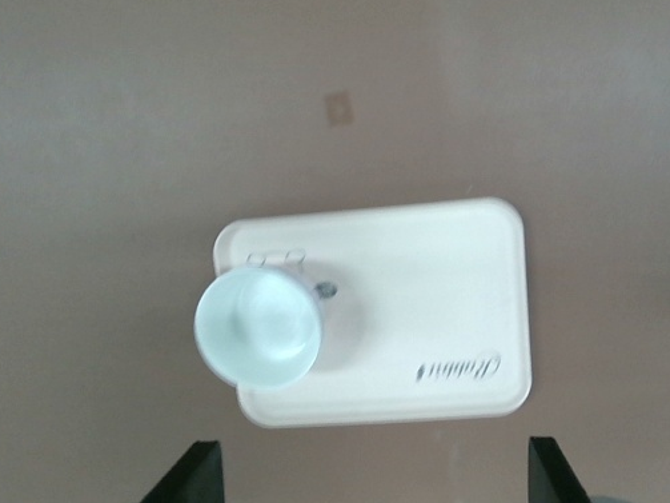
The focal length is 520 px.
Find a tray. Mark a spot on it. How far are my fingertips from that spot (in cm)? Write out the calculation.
Where the fingertips would meet: at (378, 448), depth ≈ 16.4 cm
Tray: at (433, 315), depth ≈ 52.0 cm
Ahead = object depth - fingertip depth = 52.0 - 16.4 = 35.6 cm
Right of the fingertips ≈ 3.4 cm
Down from the fingertips ≈ 0.1 cm
Straight-line distance = √(ahead² + right² + down²) = √(35.6² + 3.4² + 0.1²) = 35.8 cm
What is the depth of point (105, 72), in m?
0.495
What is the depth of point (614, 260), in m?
0.499
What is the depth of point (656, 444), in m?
0.534
